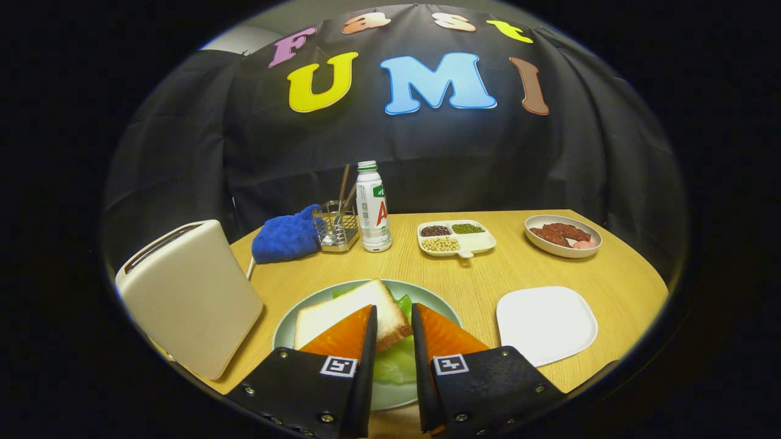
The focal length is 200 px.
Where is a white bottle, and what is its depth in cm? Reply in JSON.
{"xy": [373, 207], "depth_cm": 38.8}
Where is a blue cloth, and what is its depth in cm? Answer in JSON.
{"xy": [287, 236], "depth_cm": 40.0}
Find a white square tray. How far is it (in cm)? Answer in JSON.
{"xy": [547, 326], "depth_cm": 16.2}
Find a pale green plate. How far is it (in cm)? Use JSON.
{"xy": [440, 305], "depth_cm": 22.0}
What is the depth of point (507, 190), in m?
0.592
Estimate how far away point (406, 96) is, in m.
0.503
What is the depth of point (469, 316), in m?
0.225
